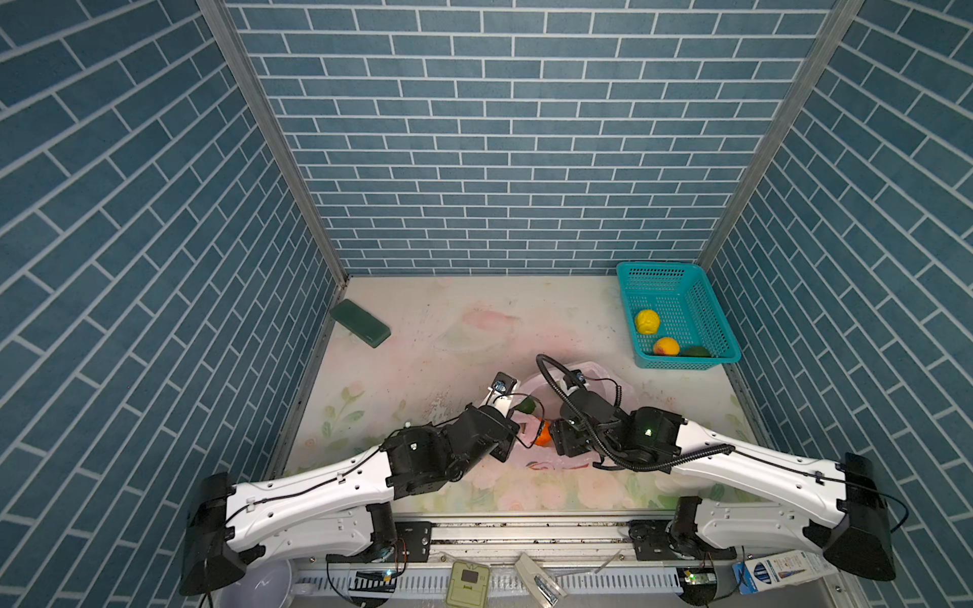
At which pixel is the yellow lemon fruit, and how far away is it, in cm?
(647, 320), 105.5 cm
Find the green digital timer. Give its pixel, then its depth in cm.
(469, 584), 69.1 cm
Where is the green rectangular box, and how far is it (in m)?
(371, 330), 1.101 m
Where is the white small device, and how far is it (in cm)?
(543, 586), 68.8 cm
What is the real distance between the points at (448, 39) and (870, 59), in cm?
79.9
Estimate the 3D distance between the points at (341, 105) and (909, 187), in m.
1.11
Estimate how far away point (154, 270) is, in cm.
60.2
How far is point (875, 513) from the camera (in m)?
0.45
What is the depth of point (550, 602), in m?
0.67
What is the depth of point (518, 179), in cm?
101.2
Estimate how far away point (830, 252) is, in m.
0.77
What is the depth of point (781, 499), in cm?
45.6
